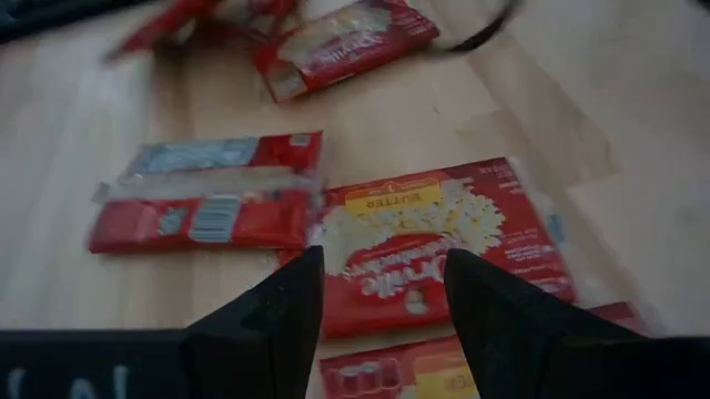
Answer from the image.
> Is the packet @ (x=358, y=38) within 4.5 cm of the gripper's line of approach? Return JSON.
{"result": false}
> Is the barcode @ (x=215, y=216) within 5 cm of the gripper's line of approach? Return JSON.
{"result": false}
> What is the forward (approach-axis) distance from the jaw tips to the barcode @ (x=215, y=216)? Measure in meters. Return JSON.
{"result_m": 0.124}
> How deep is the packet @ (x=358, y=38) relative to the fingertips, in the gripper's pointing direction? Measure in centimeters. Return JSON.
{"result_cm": 26.8}
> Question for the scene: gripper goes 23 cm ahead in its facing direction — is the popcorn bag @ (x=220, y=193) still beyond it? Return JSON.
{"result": false}
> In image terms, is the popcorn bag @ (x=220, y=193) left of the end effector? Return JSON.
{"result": true}
